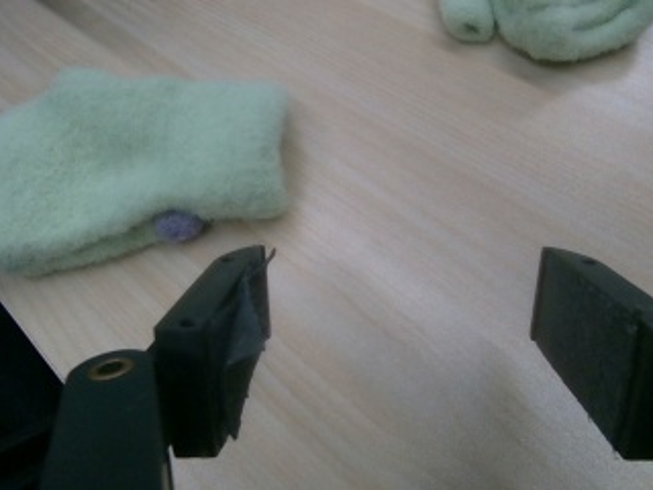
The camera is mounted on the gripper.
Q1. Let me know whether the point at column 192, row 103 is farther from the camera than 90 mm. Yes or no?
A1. yes

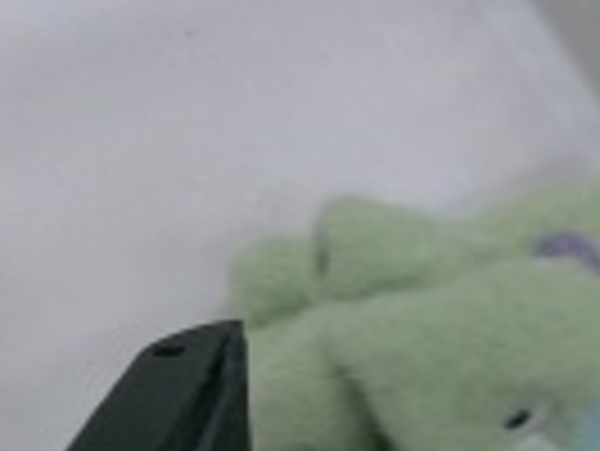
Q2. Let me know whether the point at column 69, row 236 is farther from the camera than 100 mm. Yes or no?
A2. yes

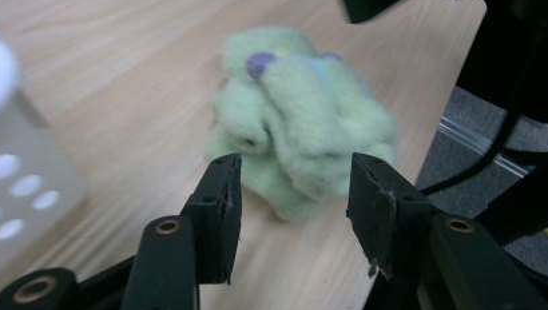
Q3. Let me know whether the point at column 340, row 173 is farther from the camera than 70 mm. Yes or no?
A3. yes

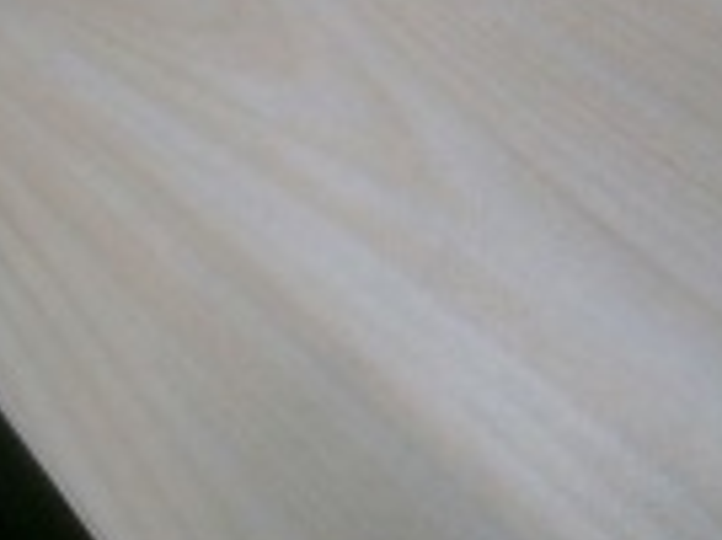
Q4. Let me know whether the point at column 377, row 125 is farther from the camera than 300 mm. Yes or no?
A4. no

